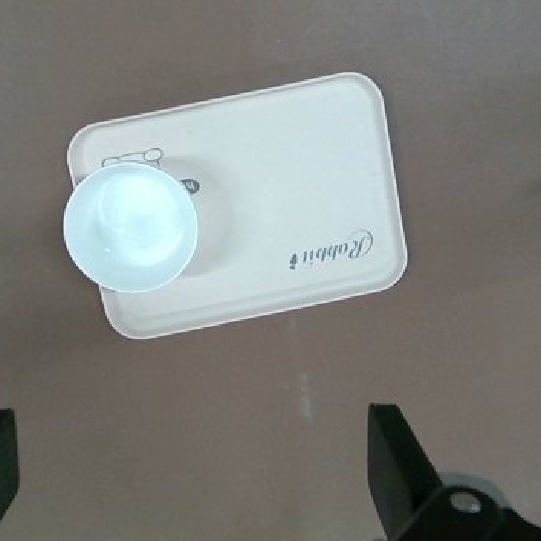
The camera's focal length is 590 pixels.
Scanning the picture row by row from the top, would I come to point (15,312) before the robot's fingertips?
Yes.
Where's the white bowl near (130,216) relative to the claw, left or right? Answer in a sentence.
In this image, the white bowl near (130,216) sits on the gripper's left.
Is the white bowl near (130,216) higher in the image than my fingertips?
Yes.
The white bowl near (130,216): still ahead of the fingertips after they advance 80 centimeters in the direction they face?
no
